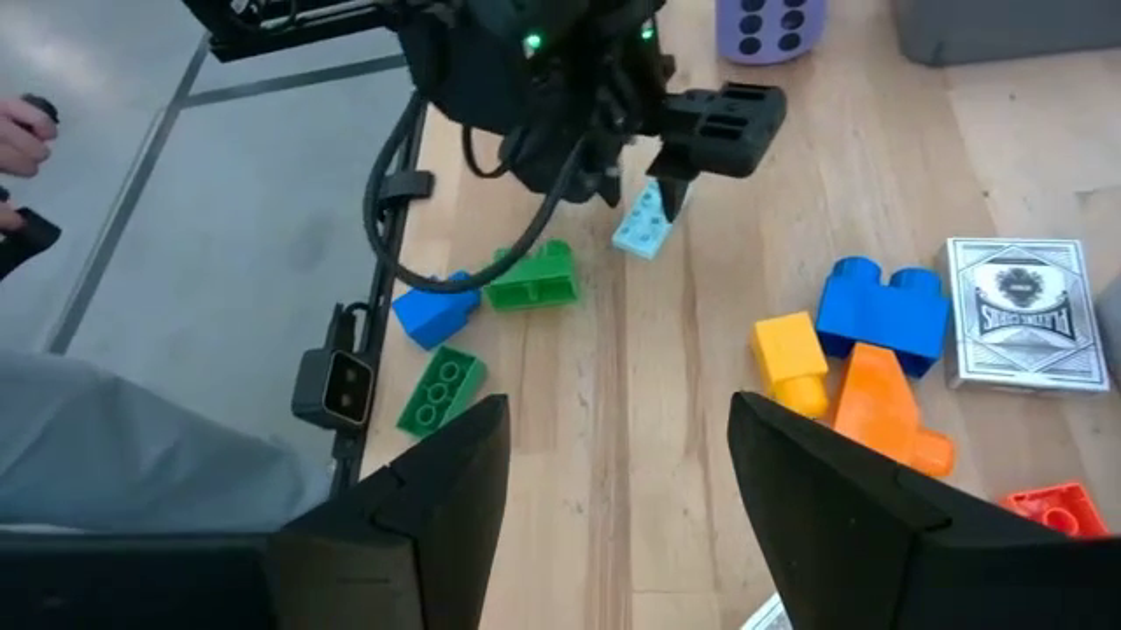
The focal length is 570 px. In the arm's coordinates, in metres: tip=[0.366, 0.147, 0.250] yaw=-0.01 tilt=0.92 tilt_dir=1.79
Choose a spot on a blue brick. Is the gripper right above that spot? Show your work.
Blue brick: pixel (894, 315)
Going straight down, the gripper lands at: (710, 563)
Gap right in the image ~ 0.118 m
Gap up in the image ~ 0.119 m
Image right, in the arm's axes = (cos(yaw), sin(yaw)) = (cos(-0.01), sin(-0.01)) = (1.000, -0.010)
Image up, in the arm's axes = (-sin(yaw), cos(yaw)) = (0.010, 1.000)
Move = gap right * image right + gap up * image up = 0.118 * (1.000, -0.010) + 0.119 * (0.010, 1.000) = (0.119, 0.118) m
New position = tip + move = (0.366, 0.147) + (0.119, 0.118) = (0.485, 0.265) m
Length of the move = sqrt(0.119**2 + 0.118**2) = 0.168 m
Lined up (within 0.02 m)? 0.168 >= 0.02, so no
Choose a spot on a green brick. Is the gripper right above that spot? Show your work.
Green brick: pixel (452, 375)
Going straight down, the gripper lands at: (710, 563)
Gap right in the image ~ -0.154 m
Gap up in the image ~ 0.121 m
Image right, in the arm's axes = (cos(yaw), sin(yaw)) = (cos(-0.01), sin(-0.01)) = (1.000, -0.010)
Image up, in the arm's axes = (-sin(yaw), cos(yaw)) = (0.010, 1.000)
Move = gap right * image right + gap up * image up = -0.154 * (1.000, -0.010) + 0.121 * (0.010, 1.000) = (-0.153, 0.123) m
New position = tip + move = (0.366, 0.147) + (-0.153, 0.123) = (0.213, 0.270) m
Length of the move = sqrt((-0.153)**2 + 0.123**2) = 0.196 m
Lined up (within 0.02 m)? 0.196 >= 0.02, so no
